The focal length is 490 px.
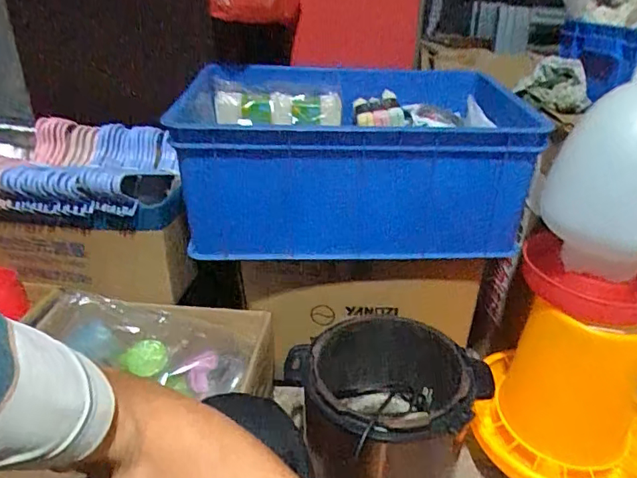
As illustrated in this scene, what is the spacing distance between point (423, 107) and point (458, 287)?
0.384 metres

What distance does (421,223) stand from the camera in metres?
0.836

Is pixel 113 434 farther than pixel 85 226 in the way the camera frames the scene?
No

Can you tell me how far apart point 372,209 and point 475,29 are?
0.973 metres

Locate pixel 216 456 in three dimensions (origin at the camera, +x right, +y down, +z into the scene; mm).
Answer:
(-65, 140, 326)

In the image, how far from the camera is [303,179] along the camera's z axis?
2.593 feet

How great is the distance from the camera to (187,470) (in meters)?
0.319

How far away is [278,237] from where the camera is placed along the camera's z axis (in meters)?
0.844

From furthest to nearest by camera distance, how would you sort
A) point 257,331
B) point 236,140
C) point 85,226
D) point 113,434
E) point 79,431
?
point 257,331 > point 85,226 > point 236,140 > point 113,434 > point 79,431

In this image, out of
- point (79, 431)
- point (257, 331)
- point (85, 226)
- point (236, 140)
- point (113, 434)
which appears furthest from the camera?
point (257, 331)

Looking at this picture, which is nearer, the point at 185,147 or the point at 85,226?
the point at 185,147

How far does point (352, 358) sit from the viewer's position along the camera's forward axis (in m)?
0.814

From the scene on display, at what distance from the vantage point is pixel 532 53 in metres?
1.363

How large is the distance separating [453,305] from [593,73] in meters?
0.514

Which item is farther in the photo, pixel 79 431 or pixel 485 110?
pixel 485 110

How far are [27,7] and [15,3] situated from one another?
29mm

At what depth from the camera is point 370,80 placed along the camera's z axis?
40.59 inches

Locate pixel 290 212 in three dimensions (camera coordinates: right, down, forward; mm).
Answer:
(-46, -44, 826)

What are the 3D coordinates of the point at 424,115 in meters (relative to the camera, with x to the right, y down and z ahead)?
(0.220, -0.256, 1.010)

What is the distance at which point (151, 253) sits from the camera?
37.26 inches

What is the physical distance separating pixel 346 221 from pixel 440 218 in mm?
162

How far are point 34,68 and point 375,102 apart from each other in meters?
0.797

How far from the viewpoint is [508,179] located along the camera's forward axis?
78.9 centimetres
